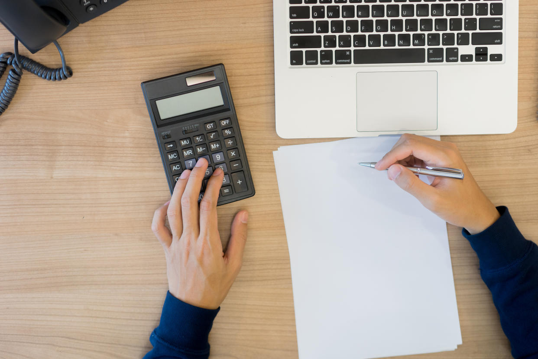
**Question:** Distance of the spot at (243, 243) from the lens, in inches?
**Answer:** 21.4

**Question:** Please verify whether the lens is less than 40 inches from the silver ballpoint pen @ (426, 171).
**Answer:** yes

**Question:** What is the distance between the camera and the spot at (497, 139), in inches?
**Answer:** 21.5

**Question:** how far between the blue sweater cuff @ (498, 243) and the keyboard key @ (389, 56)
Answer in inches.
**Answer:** 11.1

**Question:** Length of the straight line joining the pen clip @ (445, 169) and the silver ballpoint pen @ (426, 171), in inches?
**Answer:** 0.9

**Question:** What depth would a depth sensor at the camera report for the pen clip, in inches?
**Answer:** 19.3

